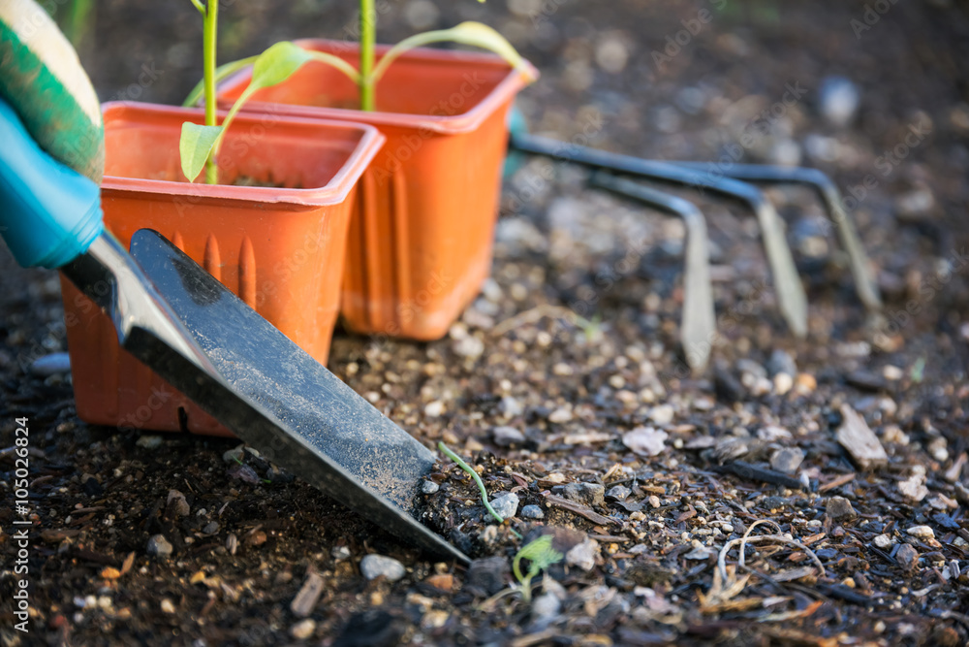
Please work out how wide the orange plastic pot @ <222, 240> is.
That'd be about 8.6cm.
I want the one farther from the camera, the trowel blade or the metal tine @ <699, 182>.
My answer is the metal tine.
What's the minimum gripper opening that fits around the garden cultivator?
I'd say 8.1cm.
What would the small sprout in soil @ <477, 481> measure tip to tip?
My estimate is 3.5cm.
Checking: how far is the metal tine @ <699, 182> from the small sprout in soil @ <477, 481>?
About 17.9cm, straight-line.
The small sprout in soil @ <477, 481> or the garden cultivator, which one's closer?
That would be the small sprout in soil.
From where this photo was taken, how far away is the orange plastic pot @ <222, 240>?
It's roughly 32.6cm from the lens.
